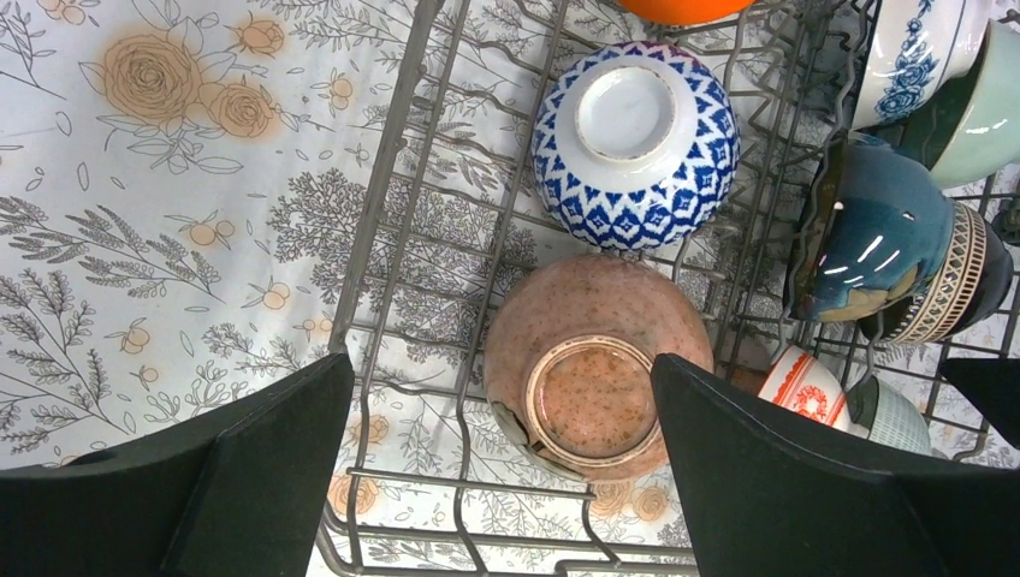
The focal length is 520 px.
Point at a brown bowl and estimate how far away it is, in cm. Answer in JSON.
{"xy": [597, 313], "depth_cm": 25.0}
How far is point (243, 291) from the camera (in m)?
0.27
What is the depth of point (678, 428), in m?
0.13
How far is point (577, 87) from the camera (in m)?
0.27
